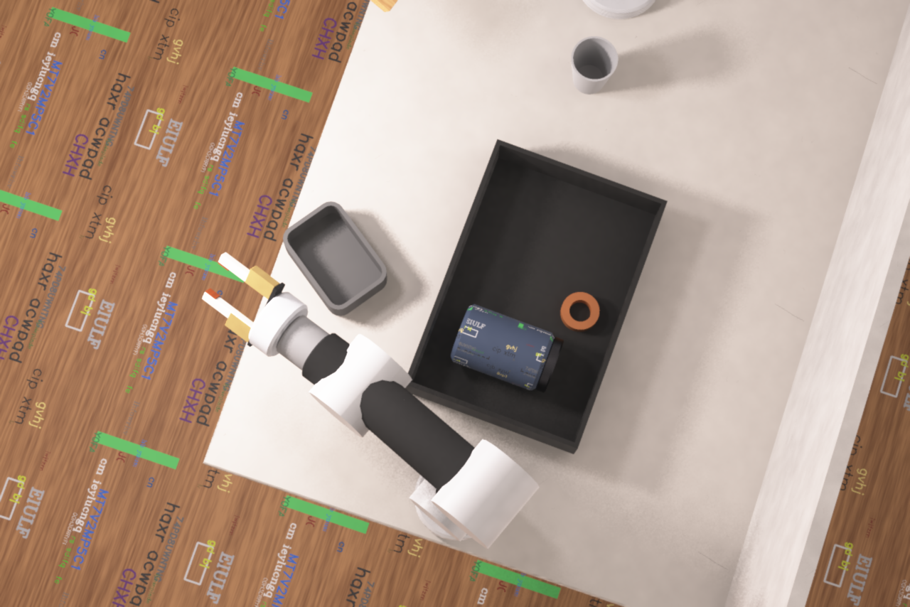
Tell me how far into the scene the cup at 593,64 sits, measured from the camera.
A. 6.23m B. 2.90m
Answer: B. 2.90m
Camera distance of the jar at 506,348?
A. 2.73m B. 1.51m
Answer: A. 2.73m
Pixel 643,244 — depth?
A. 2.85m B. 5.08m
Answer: A. 2.85m
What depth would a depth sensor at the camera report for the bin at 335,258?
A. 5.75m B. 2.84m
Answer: B. 2.84m
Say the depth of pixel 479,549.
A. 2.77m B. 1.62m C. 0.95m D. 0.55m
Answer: A. 2.77m
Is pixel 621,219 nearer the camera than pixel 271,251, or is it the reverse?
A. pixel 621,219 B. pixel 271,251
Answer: A. pixel 621,219
